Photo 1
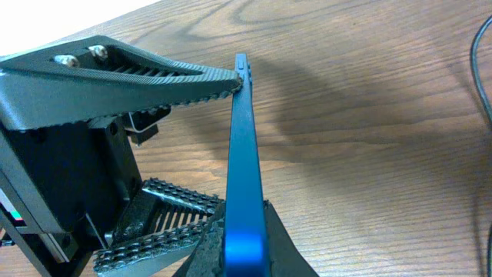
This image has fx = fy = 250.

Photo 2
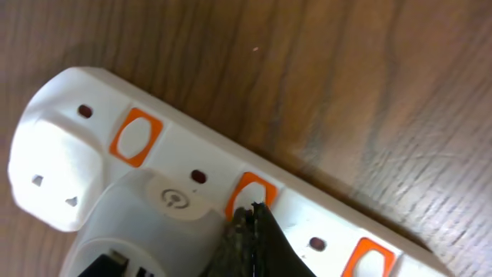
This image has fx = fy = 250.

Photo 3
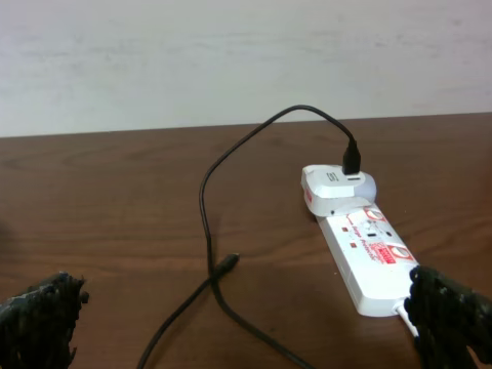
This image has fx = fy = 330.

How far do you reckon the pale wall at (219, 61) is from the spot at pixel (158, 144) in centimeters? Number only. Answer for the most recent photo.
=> 17.3
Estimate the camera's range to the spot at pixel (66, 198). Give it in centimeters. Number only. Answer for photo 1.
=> 10.3
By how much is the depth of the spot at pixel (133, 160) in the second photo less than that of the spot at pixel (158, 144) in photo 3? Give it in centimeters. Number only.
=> 45.3
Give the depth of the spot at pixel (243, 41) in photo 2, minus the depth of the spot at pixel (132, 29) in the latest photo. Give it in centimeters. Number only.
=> -39.7
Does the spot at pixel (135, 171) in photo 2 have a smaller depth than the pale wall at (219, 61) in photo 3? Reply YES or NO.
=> YES
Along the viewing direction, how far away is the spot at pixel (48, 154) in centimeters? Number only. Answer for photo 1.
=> 9.5
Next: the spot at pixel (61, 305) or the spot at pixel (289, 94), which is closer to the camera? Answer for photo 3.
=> spot at pixel (61, 305)
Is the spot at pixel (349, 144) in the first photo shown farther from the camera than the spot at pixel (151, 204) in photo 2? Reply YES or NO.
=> YES
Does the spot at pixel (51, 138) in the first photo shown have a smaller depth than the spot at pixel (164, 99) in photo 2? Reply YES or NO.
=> YES
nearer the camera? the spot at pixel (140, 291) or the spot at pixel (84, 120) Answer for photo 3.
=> spot at pixel (140, 291)
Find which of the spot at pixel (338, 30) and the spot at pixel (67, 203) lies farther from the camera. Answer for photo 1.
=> spot at pixel (338, 30)
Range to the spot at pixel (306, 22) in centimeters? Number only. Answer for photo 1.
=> 34.4
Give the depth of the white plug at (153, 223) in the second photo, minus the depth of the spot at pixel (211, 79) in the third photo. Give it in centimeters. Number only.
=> -49.2
